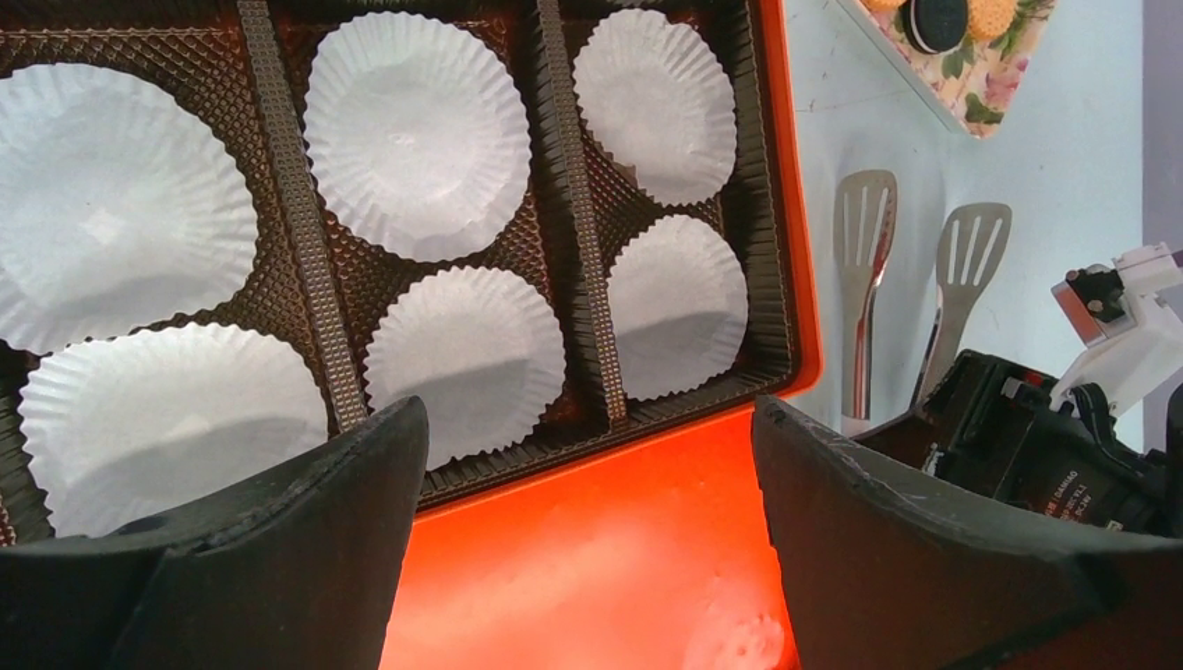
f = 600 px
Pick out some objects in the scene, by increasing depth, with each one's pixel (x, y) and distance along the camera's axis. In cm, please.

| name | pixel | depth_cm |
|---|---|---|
| white paper liner | [124, 211] | 21.5 |
| white paper liner | [119, 432] | 21.7 |
| brown plastic tray | [240, 66] | 22.2 |
| white paper liner | [417, 134] | 25.4 |
| white paper liner | [483, 349] | 27.0 |
| white paper liner | [649, 90] | 29.4 |
| white paper liner | [678, 293] | 31.4 |
| floral tray | [971, 87] | 40.3 |

